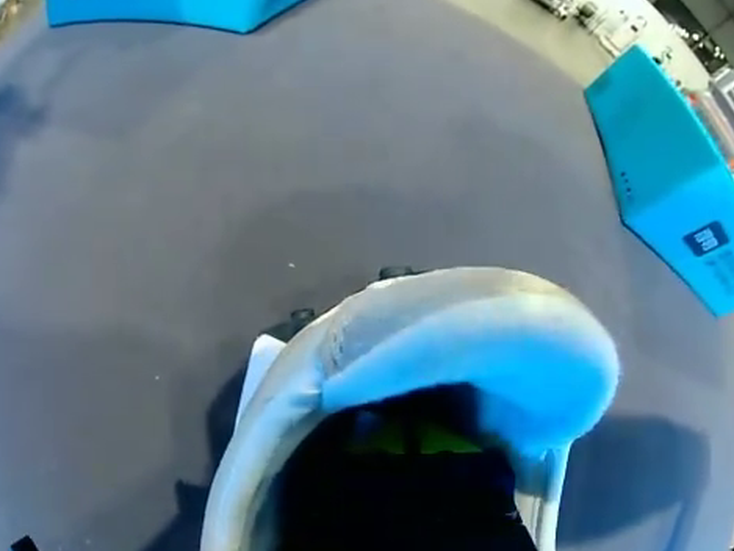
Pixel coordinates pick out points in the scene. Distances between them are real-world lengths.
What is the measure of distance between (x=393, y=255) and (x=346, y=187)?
4.8 cm

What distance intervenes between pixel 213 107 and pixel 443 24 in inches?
12.23

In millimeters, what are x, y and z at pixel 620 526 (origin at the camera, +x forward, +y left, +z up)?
(143, -193, -200)

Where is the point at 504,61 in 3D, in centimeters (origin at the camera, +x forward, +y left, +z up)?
(32.3, -15.9, 27.3)

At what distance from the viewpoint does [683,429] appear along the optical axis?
202 millimetres

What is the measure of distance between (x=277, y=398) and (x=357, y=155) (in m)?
0.165

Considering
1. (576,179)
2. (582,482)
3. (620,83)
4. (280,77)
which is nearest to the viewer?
(582,482)

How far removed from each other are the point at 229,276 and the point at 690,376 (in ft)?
1.546

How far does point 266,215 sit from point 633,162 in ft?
1.249

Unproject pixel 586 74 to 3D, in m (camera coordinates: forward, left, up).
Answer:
(0.464, -0.419, 0.423)

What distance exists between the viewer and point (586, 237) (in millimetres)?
237

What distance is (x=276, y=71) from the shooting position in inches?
7.93

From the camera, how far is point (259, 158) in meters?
0.171

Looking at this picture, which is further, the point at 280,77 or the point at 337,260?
the point at 280,77

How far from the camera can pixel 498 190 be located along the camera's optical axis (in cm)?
21.8

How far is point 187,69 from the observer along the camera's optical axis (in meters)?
0.182

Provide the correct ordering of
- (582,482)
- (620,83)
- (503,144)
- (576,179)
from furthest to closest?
(620,83) > (576,179) > (503,144) > (582,482)

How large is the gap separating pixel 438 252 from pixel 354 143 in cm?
8.6

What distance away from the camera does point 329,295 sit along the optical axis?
155mm

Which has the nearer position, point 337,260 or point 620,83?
point 337,260

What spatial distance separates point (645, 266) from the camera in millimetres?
262

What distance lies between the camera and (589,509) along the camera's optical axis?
14.5 cm

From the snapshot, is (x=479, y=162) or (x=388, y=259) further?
(x=479, y=162)
